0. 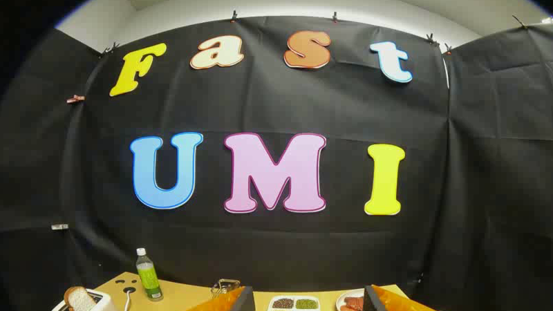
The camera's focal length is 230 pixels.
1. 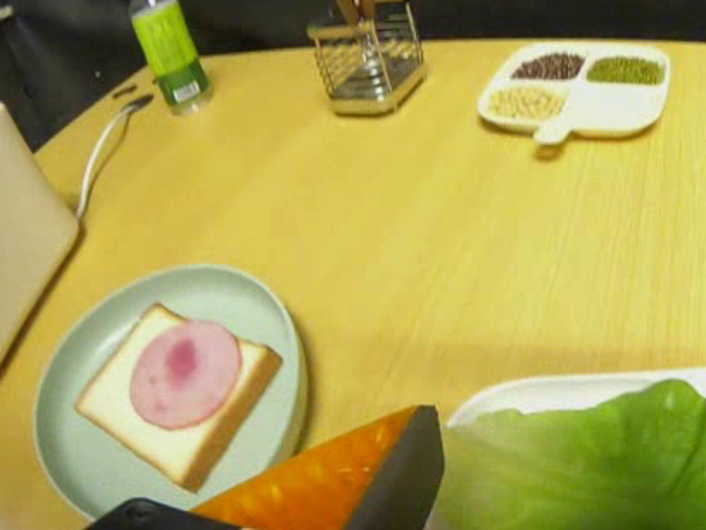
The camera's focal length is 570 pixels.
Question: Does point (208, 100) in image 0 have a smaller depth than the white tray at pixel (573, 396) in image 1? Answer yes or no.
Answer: no

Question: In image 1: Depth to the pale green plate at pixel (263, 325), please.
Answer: ~34.5 cm

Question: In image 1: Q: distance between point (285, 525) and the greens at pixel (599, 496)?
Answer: ~14.5 cm

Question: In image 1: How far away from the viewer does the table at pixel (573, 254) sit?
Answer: ~32.7 cm

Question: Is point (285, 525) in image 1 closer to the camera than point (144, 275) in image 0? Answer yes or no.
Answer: yes

